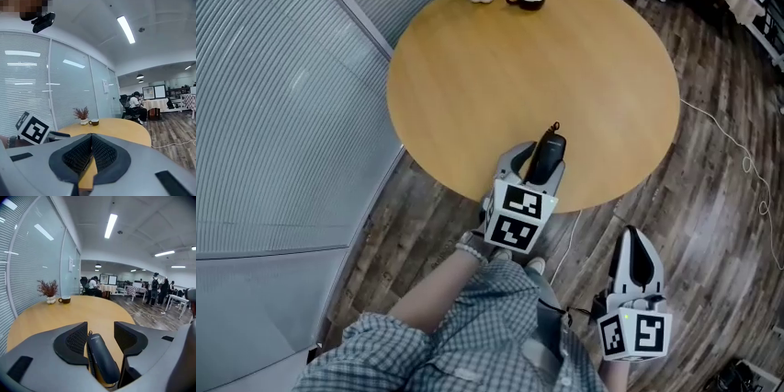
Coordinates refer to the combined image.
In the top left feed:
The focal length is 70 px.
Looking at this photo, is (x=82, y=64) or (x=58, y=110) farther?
(x=82, y=64)

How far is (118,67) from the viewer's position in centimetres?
333.7

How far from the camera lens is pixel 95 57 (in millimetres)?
1955

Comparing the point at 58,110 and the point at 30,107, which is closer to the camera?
the point at 30,107

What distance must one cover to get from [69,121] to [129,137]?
0.95 meters

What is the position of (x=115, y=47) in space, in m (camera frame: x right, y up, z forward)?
(0.879, 2.526, 2.882)

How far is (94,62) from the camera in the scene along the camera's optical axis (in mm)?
1943

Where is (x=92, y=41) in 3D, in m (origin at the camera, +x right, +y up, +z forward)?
(-0.165, 2.046, 2.022)

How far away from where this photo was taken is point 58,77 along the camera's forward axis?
3.267 feet

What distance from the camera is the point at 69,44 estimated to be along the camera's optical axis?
1.21 m

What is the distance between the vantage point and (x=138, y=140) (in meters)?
0.39

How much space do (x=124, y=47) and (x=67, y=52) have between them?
125.88 inches

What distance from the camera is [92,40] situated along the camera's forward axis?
2026mm

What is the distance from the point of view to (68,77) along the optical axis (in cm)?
116.0

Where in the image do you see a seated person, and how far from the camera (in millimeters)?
(136, 105), 1963 millimeters

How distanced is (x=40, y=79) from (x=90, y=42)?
2.01m

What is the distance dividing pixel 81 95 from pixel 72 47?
3.804 ft

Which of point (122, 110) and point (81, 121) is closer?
point (81, 121)
